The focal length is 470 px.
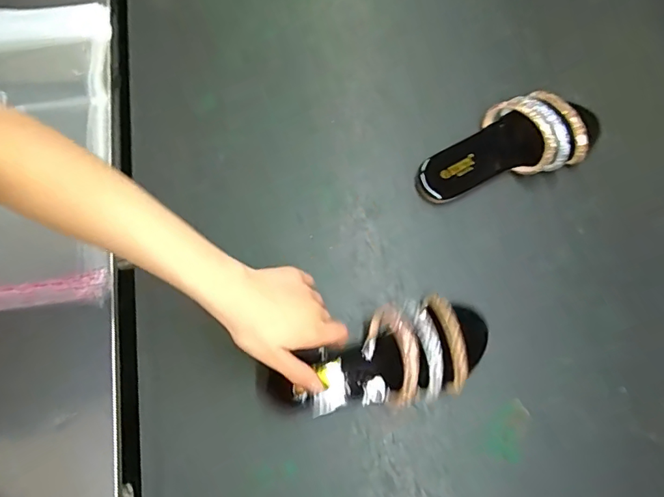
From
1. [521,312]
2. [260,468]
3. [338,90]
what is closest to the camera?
[260,468]

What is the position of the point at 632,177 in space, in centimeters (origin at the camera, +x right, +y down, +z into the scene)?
(38.7, -9.1, 60.1)

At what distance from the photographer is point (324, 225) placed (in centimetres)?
56.6

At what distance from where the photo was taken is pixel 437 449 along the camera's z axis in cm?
51.4

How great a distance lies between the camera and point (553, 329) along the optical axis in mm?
550

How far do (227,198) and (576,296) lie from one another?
1.453ft

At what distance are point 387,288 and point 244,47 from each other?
373 millimetres

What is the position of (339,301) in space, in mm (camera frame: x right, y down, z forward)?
(9, 61, 540)

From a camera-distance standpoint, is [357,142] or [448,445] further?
[357,142]

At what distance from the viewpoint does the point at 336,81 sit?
0.62 meters

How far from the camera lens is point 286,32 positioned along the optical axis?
2.083ft

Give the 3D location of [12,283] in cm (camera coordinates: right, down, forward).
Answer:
(-33.8, 3.7, 49.4)

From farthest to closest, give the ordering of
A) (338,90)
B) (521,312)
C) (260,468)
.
1. (338,90)
2. (521,312)
3. (260,468)

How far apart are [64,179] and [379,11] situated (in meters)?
0.51

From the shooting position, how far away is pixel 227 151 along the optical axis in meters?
0.59

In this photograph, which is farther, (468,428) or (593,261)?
(593,261)

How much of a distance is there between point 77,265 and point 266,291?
0.801ft

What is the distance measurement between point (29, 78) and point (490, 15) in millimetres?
602

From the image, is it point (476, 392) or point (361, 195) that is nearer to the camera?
point (476, 392)

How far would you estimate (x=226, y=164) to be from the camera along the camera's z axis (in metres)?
0.58

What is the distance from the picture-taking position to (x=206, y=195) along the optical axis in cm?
57.8

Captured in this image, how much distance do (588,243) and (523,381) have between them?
19.4cm

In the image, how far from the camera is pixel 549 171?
0.58 meters
